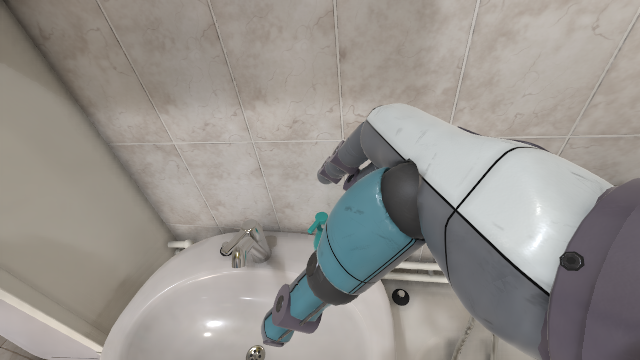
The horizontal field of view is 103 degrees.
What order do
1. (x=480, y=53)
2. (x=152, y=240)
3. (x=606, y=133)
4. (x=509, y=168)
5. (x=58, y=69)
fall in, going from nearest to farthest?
1. (x=509, y=168)
2. (x=480, y=53)
3. (x=606, y=133)
4. (x=58, y=69)
5. (x=152, y=240)

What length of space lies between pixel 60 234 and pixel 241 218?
38.1 cm

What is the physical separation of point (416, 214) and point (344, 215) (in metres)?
0.029

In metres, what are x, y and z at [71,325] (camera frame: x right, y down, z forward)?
(-0.548, 0.321, 0.564)

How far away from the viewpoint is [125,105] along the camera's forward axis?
21.95 inches

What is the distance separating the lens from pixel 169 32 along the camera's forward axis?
44.6cm

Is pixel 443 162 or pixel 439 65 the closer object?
pixel 443 162

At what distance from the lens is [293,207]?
2.237 feet

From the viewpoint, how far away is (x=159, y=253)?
80.2 centimetres

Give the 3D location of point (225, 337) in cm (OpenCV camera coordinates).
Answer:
(-24.0, 40.0, 65.0)

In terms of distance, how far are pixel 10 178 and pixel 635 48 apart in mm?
1032

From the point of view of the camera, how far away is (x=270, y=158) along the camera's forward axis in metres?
0.588

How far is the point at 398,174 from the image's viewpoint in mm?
96

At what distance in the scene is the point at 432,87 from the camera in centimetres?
43.6

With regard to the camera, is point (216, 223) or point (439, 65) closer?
point (439, 65)

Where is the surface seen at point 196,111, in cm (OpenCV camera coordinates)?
(-26.0, -14.4, 53.9)

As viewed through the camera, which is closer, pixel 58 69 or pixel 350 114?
pixel 350 114

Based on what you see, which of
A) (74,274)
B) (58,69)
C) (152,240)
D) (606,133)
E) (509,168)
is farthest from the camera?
(152,240)

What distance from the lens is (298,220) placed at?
0.713 m

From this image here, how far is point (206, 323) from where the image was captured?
66.5 centimetres

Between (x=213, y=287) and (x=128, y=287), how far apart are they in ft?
0.788

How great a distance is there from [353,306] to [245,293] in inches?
11.86

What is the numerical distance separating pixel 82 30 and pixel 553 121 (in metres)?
0.854
